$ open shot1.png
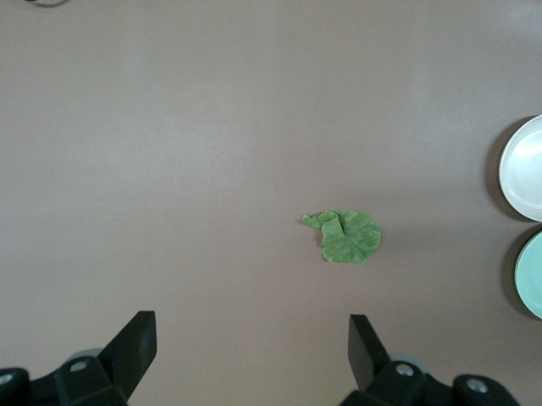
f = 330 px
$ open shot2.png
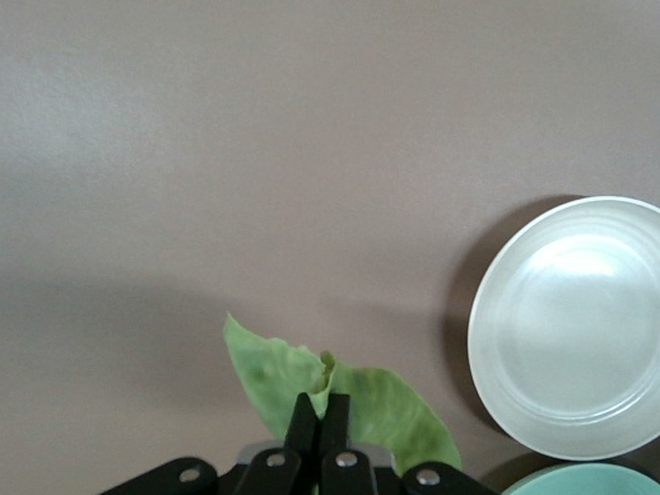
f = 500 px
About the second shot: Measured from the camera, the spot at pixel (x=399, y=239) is 356 mm away.
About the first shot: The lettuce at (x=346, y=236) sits 625 mm from the camera.
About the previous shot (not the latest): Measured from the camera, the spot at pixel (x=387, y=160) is 611 mm away.
